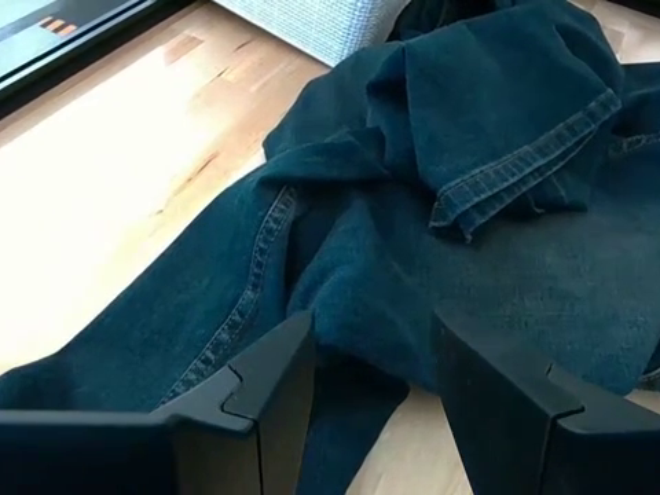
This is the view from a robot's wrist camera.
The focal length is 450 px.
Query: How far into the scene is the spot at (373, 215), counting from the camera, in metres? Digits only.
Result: 0.264
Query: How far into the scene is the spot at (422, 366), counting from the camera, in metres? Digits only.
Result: 0.214
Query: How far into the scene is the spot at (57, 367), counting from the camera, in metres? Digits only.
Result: 0.226
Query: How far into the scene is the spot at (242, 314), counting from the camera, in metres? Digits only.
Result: 0.237
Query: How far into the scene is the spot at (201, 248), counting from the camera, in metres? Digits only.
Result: 0.255
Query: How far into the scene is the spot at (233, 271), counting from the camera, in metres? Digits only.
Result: 0.245
